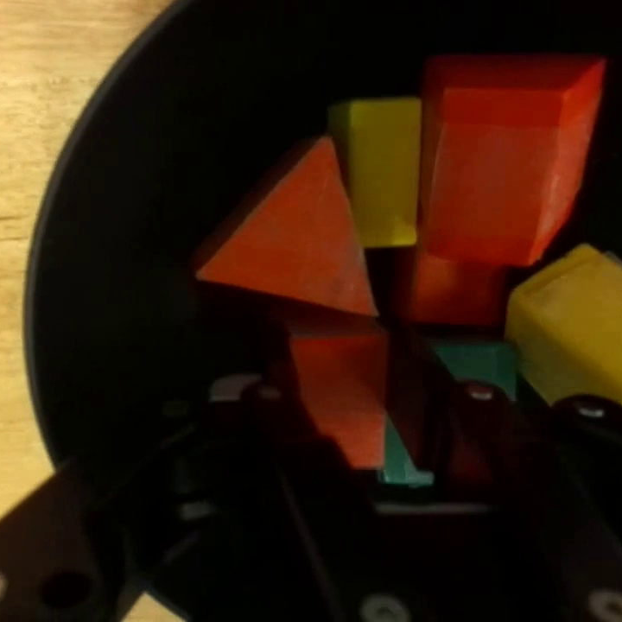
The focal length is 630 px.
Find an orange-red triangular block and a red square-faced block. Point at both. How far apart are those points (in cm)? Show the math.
Orange-red triangular block: pixel (294, 238), depth: about 15.2 cm
Red square-faced block: pixel (345, 390), depth: about 16.0 cm
Difference across the image: about 4.0 cm
Depth difference = 16.0 - 15.2 = 0.8 cm
Distance = sqrt(difference across the image^2 + depth difference^2) = sqrt(4.0^2 + 0.8^2) = 4.1 cm
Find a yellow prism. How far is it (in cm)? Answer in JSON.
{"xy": [609, 328], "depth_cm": 14.3}
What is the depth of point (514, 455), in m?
0.099
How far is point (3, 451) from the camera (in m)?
0.206
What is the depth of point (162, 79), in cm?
13.3
